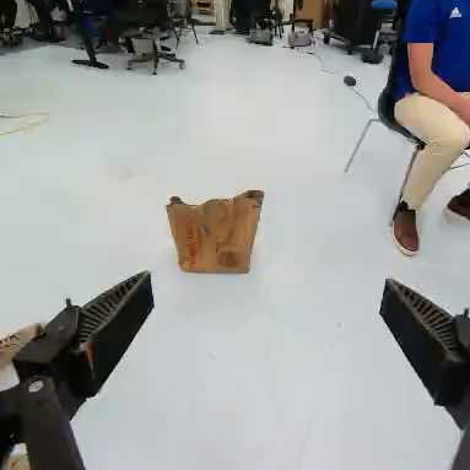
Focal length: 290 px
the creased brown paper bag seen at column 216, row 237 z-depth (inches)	42.9
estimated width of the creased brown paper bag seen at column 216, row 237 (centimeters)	30.5
